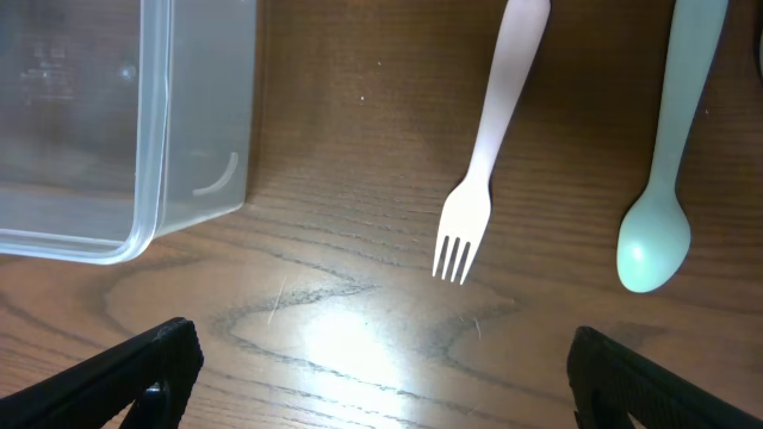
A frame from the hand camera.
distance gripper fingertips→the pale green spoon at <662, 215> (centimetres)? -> 18.2 cm
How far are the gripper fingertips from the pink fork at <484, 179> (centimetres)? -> 14.3 cm
